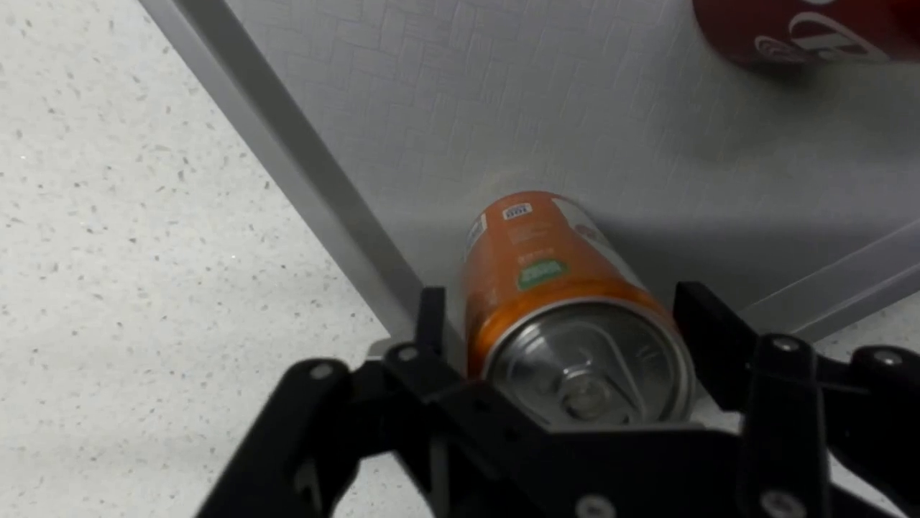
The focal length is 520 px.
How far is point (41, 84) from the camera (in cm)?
20.1
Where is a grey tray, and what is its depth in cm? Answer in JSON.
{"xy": [413, 106], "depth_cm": 20.4}
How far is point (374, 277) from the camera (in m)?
0.211
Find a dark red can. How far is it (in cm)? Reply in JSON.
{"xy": [780, 31], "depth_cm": 15.0}
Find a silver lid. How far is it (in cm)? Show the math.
Position in the image: (589, 365)
Edges: (486, 369), (689, 359)
Apparent span = √((689 − 486)² + (369 − 359)²) = 203 px
True span ≈ 5.1 cm
Depth = focal length × true span ÷ apparent span = 520 × 5.1 ÷ 203 = 13.1 cm
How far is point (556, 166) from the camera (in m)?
0.213
